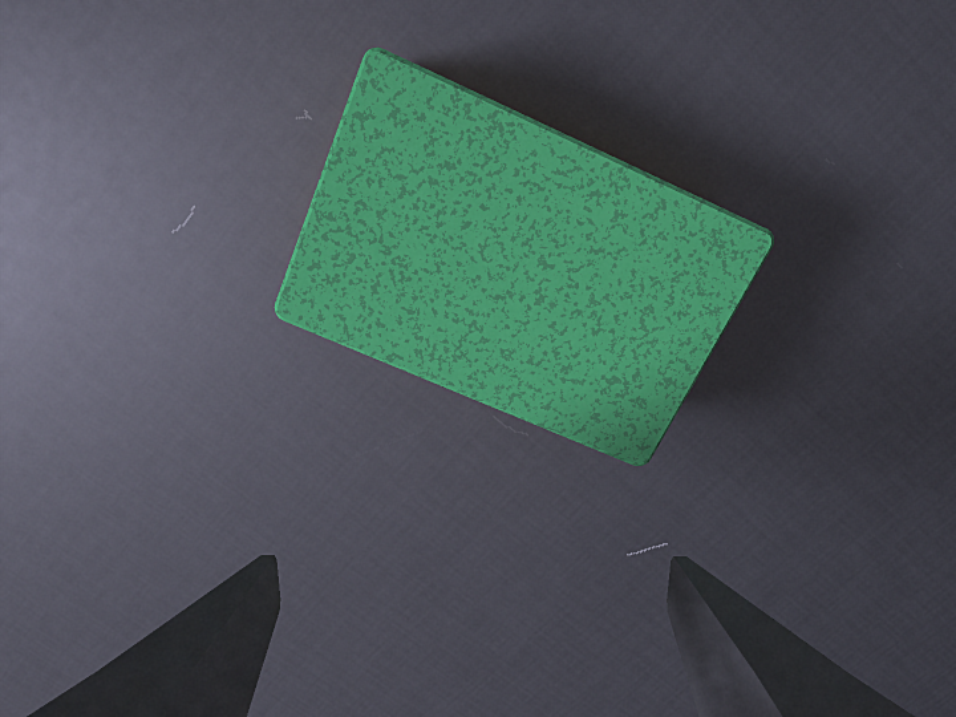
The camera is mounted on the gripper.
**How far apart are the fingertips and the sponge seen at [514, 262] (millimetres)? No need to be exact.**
76 mm.

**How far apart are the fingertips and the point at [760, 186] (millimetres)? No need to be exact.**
141 mm.

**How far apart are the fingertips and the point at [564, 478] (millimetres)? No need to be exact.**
98 mm.

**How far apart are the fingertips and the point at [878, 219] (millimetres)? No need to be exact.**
161 mm.

